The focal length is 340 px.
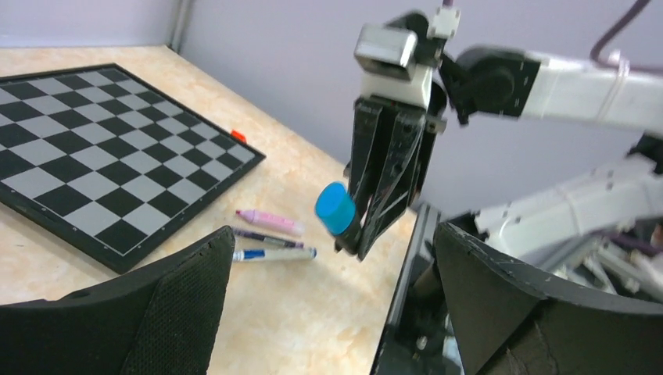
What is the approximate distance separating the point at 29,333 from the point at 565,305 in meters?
0.092

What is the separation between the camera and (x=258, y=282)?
0.410m

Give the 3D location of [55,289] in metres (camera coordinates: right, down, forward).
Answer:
(-0.254, 0.092, 0.300)

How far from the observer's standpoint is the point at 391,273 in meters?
0.541

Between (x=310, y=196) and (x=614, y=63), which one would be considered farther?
(x=310, y=196)

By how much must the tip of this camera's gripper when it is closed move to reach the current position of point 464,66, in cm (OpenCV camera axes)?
(12.3, -13.6, 17.6)

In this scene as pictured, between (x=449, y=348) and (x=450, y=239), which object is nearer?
(x=450, y=239)

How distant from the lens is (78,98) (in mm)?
473

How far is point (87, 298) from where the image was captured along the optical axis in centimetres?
6.9

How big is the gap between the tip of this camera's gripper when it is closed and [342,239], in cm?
9.9

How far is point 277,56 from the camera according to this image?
778 millimetres

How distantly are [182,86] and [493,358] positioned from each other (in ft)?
2.417

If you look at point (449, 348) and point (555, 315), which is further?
point (449, 348)

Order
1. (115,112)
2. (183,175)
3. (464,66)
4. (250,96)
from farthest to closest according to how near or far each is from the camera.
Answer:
(250,96)
(115,112)
(183,175)
(464,66)

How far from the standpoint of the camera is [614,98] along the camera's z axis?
1.067ft

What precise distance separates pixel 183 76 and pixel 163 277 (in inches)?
29.27

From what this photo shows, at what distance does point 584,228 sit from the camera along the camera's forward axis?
15.40 inches

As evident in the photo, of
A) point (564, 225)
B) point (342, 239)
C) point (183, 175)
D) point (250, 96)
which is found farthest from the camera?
point (250, 96)

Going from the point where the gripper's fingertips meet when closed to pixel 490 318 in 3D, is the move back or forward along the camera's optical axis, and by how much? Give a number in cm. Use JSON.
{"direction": "back", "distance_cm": 5.2}

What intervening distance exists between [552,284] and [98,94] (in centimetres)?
61.1

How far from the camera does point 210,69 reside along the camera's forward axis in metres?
0.848

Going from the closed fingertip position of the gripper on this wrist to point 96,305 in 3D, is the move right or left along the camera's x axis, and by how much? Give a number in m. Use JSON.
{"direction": "left", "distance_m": 0.045}

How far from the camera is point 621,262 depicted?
109.9 centimetres

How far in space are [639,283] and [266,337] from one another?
4.188 ft

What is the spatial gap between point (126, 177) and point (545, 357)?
454mm

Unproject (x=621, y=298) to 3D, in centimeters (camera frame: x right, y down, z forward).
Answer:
(5.9, 2.3, 7.0)

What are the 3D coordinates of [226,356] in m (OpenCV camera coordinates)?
(-0.108, 0.165, 0.326)
